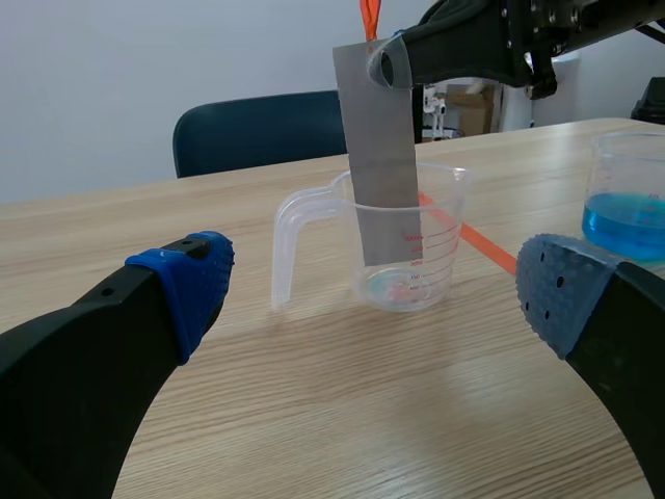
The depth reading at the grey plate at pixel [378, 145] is 9.6 inches.
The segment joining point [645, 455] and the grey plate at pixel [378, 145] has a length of 7.8 inches.
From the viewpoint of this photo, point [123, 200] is 21.5 inches away.
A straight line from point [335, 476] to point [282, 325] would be 4.8 inches long.
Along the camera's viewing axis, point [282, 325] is 11.5 inches out.
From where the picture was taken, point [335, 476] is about 7.5 inches away.
